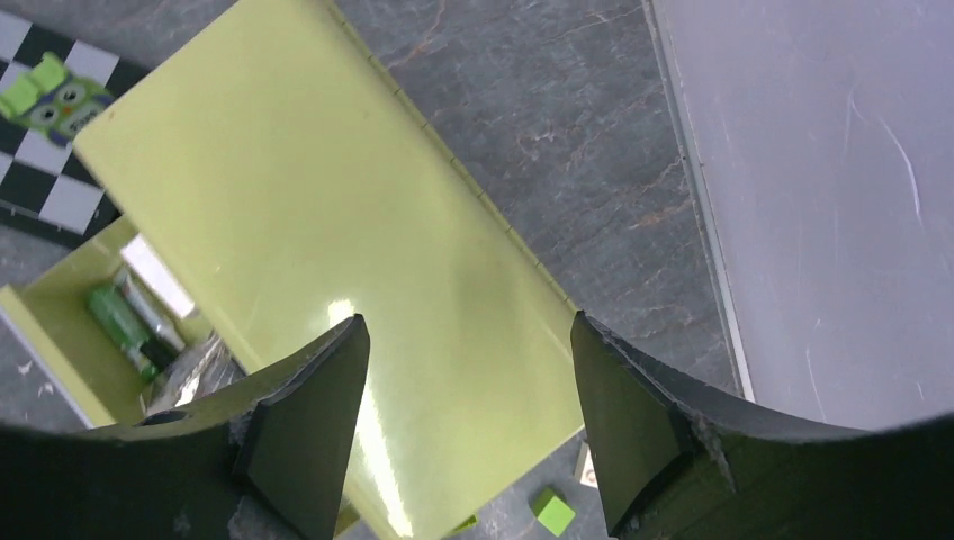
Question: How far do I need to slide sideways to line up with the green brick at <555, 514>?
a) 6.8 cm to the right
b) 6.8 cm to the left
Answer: a

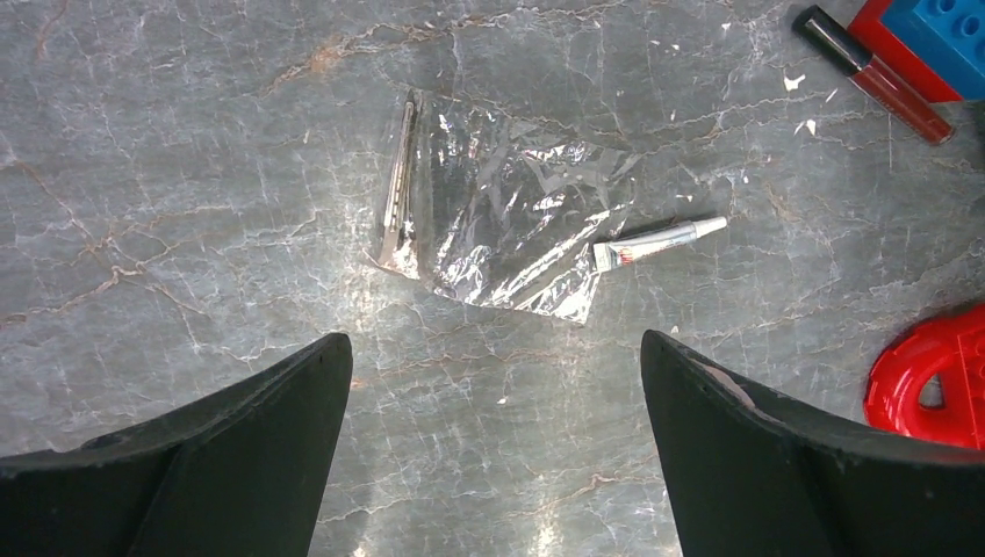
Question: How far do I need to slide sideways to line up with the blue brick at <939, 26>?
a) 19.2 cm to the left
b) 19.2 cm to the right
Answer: b

